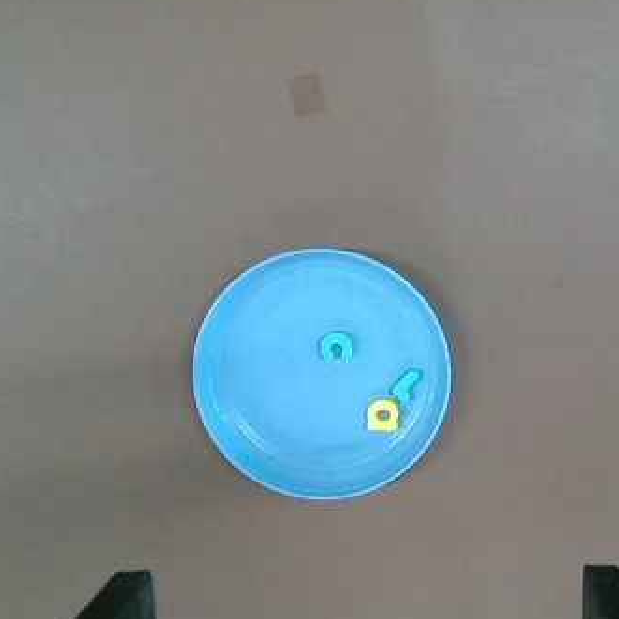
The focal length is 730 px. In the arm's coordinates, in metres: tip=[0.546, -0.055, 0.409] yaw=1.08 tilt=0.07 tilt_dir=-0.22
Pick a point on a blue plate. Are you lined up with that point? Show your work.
Blue plate: at (320, 354)
Spot straight below the gripper: (396, 311)
Error right in the picture ≈ -0.061 m
Error up in the picture ≈ -0.033 m
Picture right, in the arm's axes = (cos(yaw), sin(yaw)) = (cos(1.08), sin(1.08)) = (0.471, 0.882)
Picture up, in the arm's axes = (-sin(yaw), cos(yaw)) = (-0.882, 0.471)
Move = error right × picture right + error up × picture up = -0.061 × (0.471, 0.882) + (-0.033) × (-0.882, 0.471) = (0.000, -0.069) m
New position = tip + move = (0.546, -0.055) + (0.000, -0.069) = (0.546, -0.124) m
Length of the move = √(0.000² + (-0.069)²) = 0.069 m
Lined up (within 0.02 m)? 0.069 ≥ 0.02, so no
